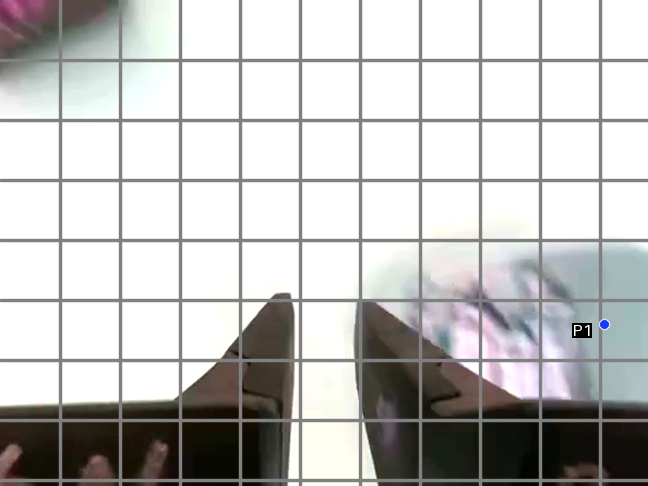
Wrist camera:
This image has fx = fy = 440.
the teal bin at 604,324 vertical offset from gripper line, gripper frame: Down by 0.052 meters
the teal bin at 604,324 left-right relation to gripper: Right
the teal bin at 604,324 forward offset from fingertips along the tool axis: 0.087 meters
